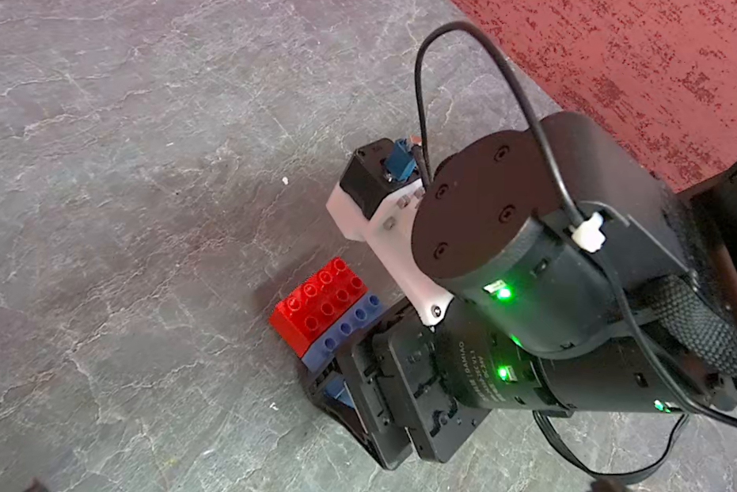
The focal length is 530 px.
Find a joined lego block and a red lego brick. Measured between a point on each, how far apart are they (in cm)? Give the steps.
Joined lego block: pixel (314, 356), depth ≈ 33.2 cm
Red lego brick: pixel (324, 297), depth ≈ 35.3 cm
Difference across the image ≈ 3.2 cm
Depth difference = 35.3 − 33.2 = 2.1 cm
Total distance = √(difference across the image² + depth difference²) = √(3.2² + 2.1²) = 3.8 cm
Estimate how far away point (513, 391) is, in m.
0.242
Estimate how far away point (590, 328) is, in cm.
17.8
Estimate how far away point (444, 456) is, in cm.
26.7
